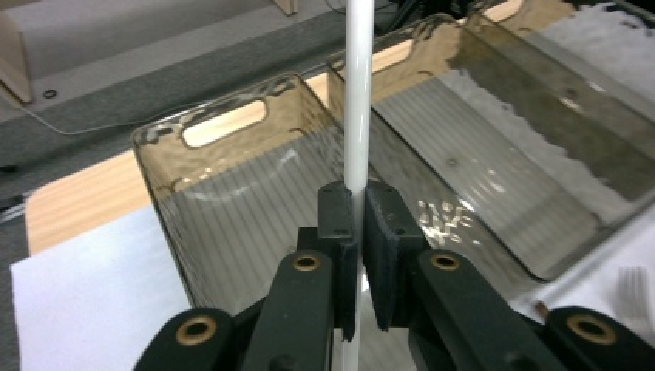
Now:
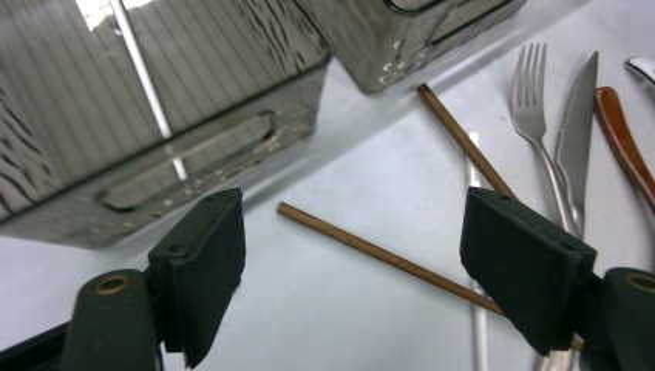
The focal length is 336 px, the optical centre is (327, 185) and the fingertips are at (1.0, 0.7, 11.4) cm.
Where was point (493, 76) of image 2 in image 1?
[595, 287]
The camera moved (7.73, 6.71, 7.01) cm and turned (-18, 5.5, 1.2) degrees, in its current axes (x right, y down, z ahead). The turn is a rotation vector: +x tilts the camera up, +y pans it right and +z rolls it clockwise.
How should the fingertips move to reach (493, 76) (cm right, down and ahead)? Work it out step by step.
In image 1: (595, 287)
Lens distortion: small
Corrected for the turn = (595, 287) rotated by (18, -5.5, -1.2) degrees = (538, 171)
Disparity in y = 171 - 76 = 95 px
Pixels from centre = 171 - 185 = -14 px
Depth = (focal length · move down - pixels from centre · move ahead) / disparity = (336 · 6.71 - (-14) · 7.01) / 95 = (2254.56 - (-98.14)) / 95 = 2352.7 / 95 = 24.8 cm
Right of the camera = (x - centre x) · depth / focal length = (493 - 327) · 24.8 / 336 = 12.3 cm
Down from the camera = (y - centre y) · depth / focal length = (76 - 185) · 24.8 / 336 = -8.0 cm
Offset = (right, down, depth) - fingertips = (12.3, -8.0, 24.8) - (1.0, 0.7, 11.4) = (11.3, -8.7, 13.4) cm
Would closing now pinch that exact spot? no
